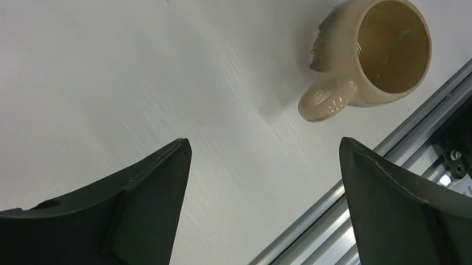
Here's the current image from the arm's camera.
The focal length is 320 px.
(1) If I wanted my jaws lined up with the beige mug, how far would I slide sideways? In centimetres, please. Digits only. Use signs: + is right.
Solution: 11.2
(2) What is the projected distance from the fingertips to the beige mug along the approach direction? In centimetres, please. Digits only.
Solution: 17.5
